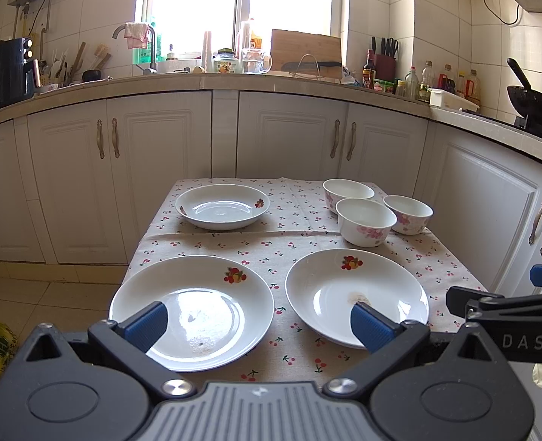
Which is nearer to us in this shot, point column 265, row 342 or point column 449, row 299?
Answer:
point column 449, row 299
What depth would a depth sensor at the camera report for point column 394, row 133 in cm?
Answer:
roughly 99.4 centimetres
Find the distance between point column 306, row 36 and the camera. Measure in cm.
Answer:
roughly 119.4 centimetres
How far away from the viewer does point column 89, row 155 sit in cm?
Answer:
roughly 85.5 centimetres
